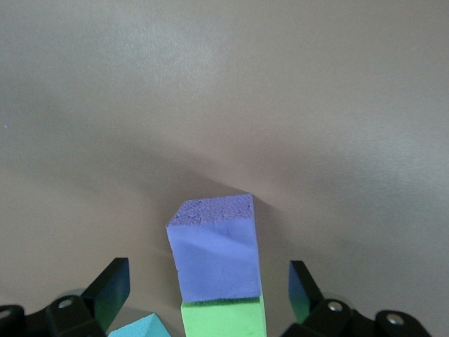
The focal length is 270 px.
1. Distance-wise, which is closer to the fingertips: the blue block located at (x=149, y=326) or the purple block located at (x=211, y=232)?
purple block
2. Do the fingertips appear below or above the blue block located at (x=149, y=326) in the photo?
above
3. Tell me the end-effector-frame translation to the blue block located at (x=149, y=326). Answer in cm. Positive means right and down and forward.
(-6.5, 9.7, 9.0)
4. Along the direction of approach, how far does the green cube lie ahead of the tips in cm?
3.4
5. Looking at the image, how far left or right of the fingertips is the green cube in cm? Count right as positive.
0.6
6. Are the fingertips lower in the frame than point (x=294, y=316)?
no
